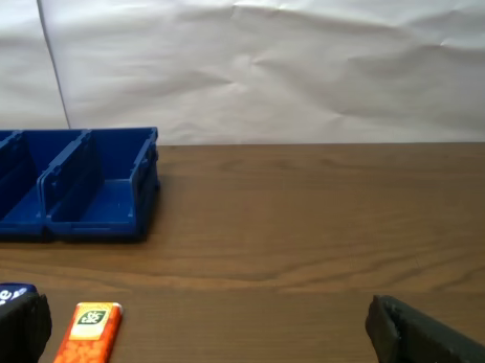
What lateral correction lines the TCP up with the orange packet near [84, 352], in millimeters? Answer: That's 97mm left.
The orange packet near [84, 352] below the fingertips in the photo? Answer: Yes.
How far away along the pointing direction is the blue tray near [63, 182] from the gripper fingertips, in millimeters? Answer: 271mm more.
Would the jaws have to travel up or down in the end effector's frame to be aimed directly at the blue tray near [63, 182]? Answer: The gripper should go down.
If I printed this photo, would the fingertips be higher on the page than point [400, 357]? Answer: Yes.
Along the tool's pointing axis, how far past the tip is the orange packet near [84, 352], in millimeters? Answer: About 93mm, forward only.
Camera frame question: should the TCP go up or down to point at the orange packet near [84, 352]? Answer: Should be down.
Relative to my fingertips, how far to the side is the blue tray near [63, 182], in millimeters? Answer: Something like 174mm left.
